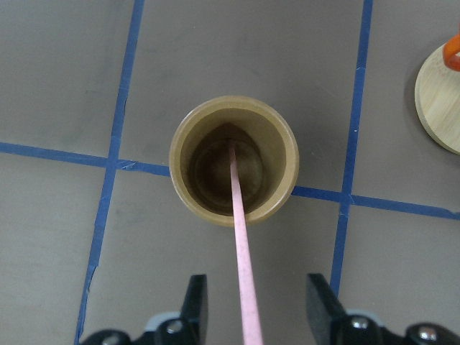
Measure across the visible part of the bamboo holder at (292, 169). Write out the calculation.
Physical span ≈ 8.2 cm
Opposite edges: (169, 161), (298, 161)
Span in the image = 298 − 169 = 129 px
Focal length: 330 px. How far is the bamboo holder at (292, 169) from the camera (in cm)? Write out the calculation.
Distance = focal length × physical span ÷ span in the image = 330 × 8.2 ÷ 129 = 21.0 cm
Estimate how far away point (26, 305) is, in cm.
32.0
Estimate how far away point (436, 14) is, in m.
0.35
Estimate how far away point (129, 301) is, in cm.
32.3
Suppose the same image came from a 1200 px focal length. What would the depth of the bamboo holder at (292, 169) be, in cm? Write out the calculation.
Distance = focal length × physical span ÷ span in the image = 1200 × 8.2 ÷ 129 = 76.3 cm
